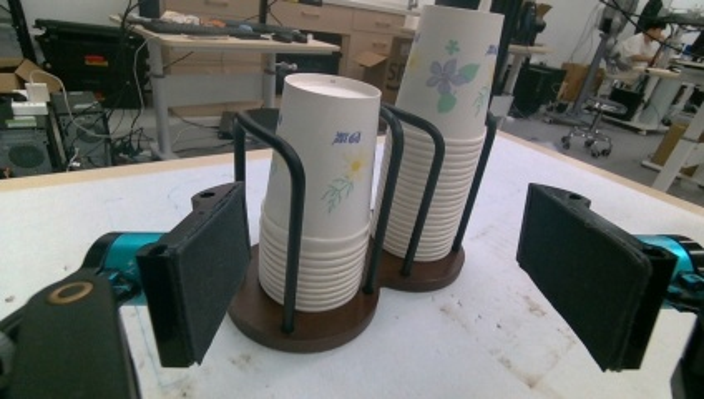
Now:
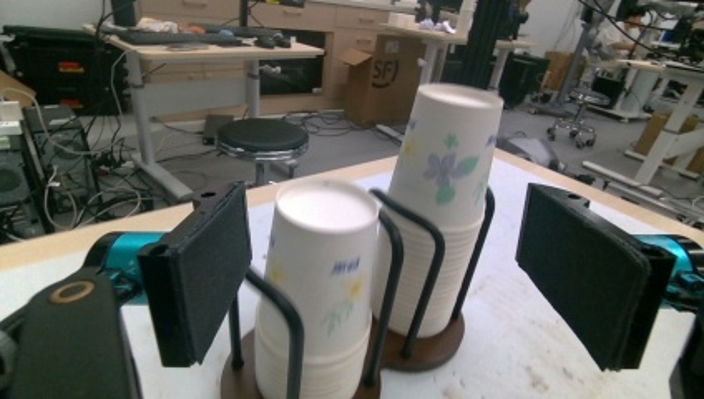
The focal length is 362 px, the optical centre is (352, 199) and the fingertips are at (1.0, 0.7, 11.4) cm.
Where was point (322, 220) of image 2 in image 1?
[325, 91]
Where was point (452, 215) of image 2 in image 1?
[453, 124]
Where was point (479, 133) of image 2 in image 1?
[480, 41]
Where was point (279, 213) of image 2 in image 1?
[287, 84]
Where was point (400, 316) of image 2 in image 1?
[398, 236]
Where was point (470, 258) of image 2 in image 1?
[471, 183]
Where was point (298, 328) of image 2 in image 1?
[300, 177]
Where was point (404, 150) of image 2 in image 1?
[408, 64]
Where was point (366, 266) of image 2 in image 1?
[366, 146]
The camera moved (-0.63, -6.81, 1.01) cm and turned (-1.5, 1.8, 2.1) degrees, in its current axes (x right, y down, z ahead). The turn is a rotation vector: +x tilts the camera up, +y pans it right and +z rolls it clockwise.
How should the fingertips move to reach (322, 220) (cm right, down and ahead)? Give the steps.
Same point in image 1: (325, 91)
Lens distortion: small
Without the rotation = (325, 91) rotated by (1.5, -1.8, -2.1) degrees = (309, 82)
Disparity in y = 82 - 220 = -138 px
Pixels from centre = 82 - 199 = -117 px
Depth = (focal length * move down - pixels from centre * move ahead) / disparity = (362 * (-6.81) - (-117) * 1.01) / (-138) = (-2465.22 - (-118.17)) / (-138) = -2347.05 / (-138) = 17.0 cm
Right of the camera = (x - centre x) * depth / focal length = (322 - 352) * 17.0 / 362 = -1.4 cm
Down from the camera = (y - centre y) * depth / focal length = (220 - 199) * 17.0 / 362 = 1.0 cm
From the fingertips = (right, down, depth) - fingertips = (-1.4, 1.0, 17.0) - (1.0, 0.7, 11.4) = (-2.4, 0.3, 5.6) cm
Between the fingers? no
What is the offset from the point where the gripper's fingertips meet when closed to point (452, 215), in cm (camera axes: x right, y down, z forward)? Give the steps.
Same point in image 1: (453, 124)
Lens distortion: small
Without the rotation = (453, 124) rotated by (1.5, -1.8, -2.1) degrees = (438, 111)
Disparity in y = 111 - 215 = -104 px
Pixels from centre = 111 - 199 = -88 px
Depth = (focal length * move down - pixels from centre * move ahead) / disparity = (362 * (-6.81) - (-88) * 1.01) / (-104) = (-2465.22 - (-88.88)) / (-104) = -2376.34 / (-104) = 22.8 cm
Right of the camera = (x - centre x) * depth / focal length = (452 - 352) * 22.8 / 362 = 6.3 cm
Down from the camera = (y - centre y) * depth / focal length = (215 - 199) * 22.8 / 362 = 1.0 cm
From the fingertips = (right, down, depth) - fingertips = (6.3, 1.0, 22.8) - (1.0, 0.7, 11.4) = (5.3, 0.3, 11.4) cm
Between the fingers? no
